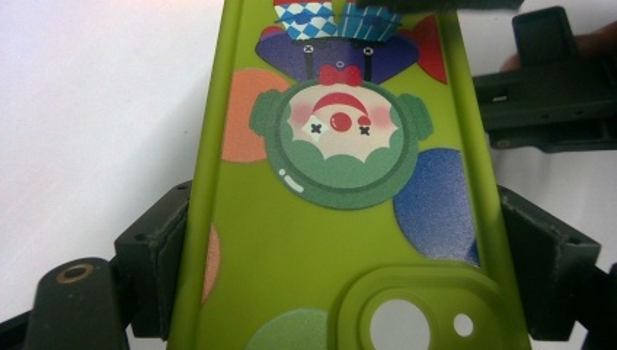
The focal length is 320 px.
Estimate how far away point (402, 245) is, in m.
0.07
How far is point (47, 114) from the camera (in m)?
0.18
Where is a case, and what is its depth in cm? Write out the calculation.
Position in the image: (320, 241)
Opposite edges: (195, 175), (494, 175)
Size in pixels = 494 - 195 = 299 px
True size ≈ 6.9 cm
Depth = focal length × true size / size in pixels = 320 × 6.9 / 299 = 7.4 cm
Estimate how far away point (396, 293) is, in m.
0.06
